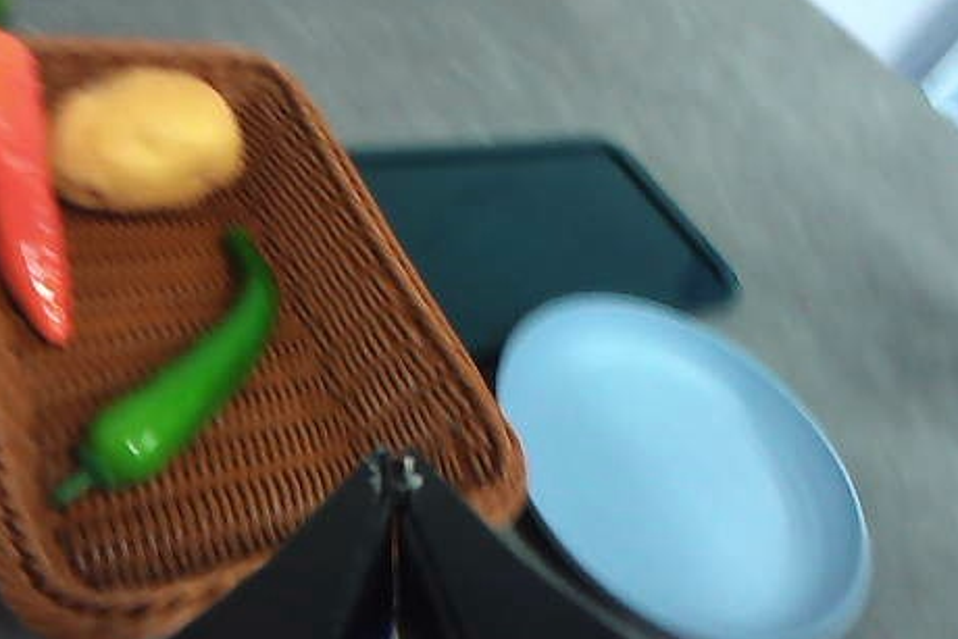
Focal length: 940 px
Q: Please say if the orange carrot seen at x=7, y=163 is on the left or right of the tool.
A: Left
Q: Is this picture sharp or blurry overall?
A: The picture is somewhat blurry, with soft edges on many of the objects.
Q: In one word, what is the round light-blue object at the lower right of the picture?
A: Plate
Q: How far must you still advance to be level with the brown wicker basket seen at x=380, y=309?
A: 27.7 centimetres
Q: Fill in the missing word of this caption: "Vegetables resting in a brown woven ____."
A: Basket
